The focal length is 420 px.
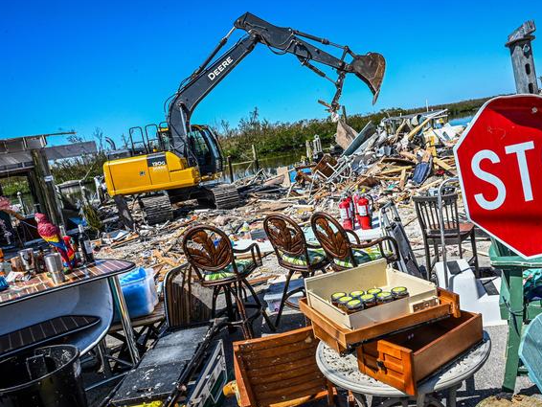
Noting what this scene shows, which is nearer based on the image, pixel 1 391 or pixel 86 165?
pixel 1 391

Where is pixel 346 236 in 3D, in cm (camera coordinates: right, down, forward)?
(76, 33, 419)

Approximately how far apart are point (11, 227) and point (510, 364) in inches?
559

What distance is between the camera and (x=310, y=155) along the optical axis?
21797mm

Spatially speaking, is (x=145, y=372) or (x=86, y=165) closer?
(x=145, y=372)

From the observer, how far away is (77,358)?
3.17 metres

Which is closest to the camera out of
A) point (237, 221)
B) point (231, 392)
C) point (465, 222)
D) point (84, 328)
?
point (231, 392)

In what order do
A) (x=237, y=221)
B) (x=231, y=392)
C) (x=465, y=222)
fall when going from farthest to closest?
(x=237, y=221) → (x=465, y=222) → (x=231, y=392)

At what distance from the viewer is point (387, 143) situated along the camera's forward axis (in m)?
17.2

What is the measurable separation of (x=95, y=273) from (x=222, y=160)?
11677 millimetres

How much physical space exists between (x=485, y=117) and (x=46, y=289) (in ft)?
12.9

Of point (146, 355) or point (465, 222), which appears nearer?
point (146, 355)

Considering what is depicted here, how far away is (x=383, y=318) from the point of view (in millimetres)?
2287

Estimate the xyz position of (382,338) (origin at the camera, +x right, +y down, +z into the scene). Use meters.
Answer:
(0.60, 0.73, 2.22)

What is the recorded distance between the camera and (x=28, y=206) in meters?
19.2

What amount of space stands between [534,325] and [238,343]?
5.24ft

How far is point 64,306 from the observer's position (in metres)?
4.74

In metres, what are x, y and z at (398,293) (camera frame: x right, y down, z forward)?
(0.73, 0.51, 2.36)

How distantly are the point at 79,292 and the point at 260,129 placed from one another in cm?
4406

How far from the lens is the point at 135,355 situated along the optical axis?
4.22 m

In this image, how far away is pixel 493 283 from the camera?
4985 millimetres

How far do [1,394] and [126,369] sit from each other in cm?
185

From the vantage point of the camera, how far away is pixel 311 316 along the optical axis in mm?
2554
